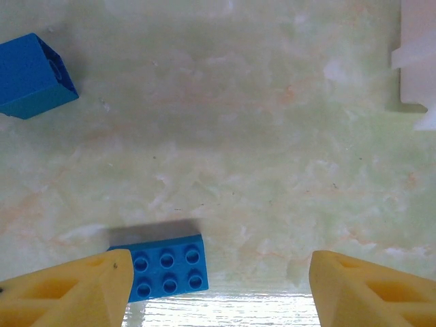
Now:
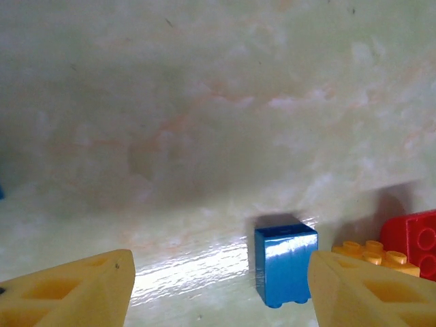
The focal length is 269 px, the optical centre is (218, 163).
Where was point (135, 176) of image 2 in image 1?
[288, 282]
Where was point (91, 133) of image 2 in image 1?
[269, 247]
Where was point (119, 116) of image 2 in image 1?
[289, 239]
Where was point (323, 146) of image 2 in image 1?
hidden
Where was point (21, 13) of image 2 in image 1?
[251, 165]
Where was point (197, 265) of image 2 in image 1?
out of view
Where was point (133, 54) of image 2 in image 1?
[308, 201]
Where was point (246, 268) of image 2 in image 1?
out of view
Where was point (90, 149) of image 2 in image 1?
[265, 257]
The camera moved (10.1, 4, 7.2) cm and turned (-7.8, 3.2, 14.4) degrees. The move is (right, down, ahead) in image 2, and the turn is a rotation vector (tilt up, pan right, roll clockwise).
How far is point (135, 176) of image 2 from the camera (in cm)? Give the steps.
In image 1: (288, 282)
Lens distortion: small
Corrected for the turn = (288, 282) rotated by (7.8, -3.2, -14.4) degrees = (291, 222)
Disparity in x = 291 - 135 = 156 px
Pixels from centre = 291 - 218 = 73 px
Depth = (focal length * move right - pixels from centre * move ahead) / disparity = (269 * 10.1 - 73 * 7.2) / 156 = (2716.9 - 525.6) / 156 = 2191.3 / 156 = 14.0 cm
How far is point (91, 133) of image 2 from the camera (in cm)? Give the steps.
In image 1: (269, 247)
Lens distortion: small
Corrected for the turn = (269, 247) rotated by (7.8, -3.2, -14.4) degrees = (266, 195)
Disparity in x = 266 - 91 = 175 px
Pixels from centre = 266 - 218 = 48 px
Depth = (focal length * move right - pixels from centre * move ahead) / disparity = (269 * 10.1 - 48 * 7.2) / 175 = (2716.9 - 345.6) / 175 = 2371.3 / 175 = 13.6 cm
